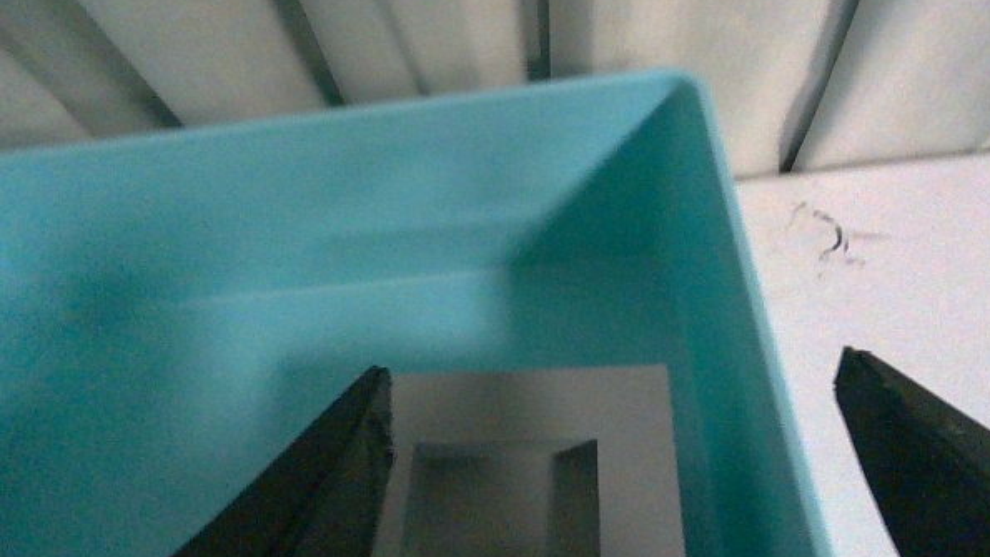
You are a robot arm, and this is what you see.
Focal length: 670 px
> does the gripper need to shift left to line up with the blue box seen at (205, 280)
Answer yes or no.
Yes.
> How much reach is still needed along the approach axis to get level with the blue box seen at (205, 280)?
About 18.2 cm, forward only.
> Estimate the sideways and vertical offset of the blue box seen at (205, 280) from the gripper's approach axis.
Move 16.4 cm to the left and 10.9 cm down.
